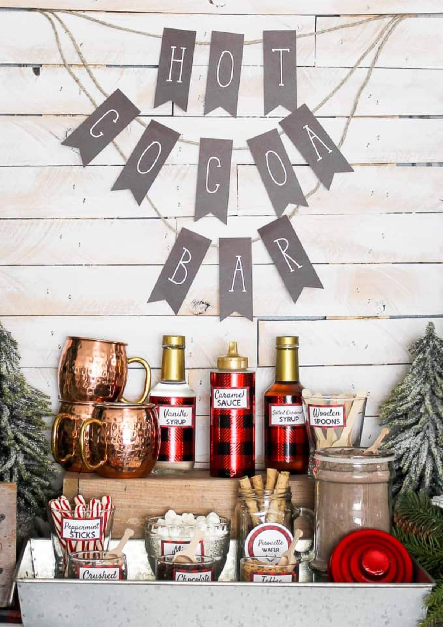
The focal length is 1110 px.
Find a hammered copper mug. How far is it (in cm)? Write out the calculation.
Pixel: (96, 370)
Endpoints: (58, 367), (150, 376)
Span in pixels = sqrt((150 - 58)^2 + (376 - 367)^2) = 92 px
Real span: about 13.2 cm
Depth = focal length * real span / span in pixels = 1110 * 13.2 / 92 = 159.3 cm
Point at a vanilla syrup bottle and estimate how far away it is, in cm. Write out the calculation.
Pixel: (175, 409)
Endpoints: (172, 335), (176, 471)
Span in pixels = sqrt((176 - 172)^2 + (471 - 335)^2) = 136 px
Real span: about 19.7 cm
Depth = focal length * real span / span in pixels = 1110 * 19.7 / 136 = 160.8 cm
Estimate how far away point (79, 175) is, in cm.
171.6
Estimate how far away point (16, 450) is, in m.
1.556
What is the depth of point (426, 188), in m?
1.728
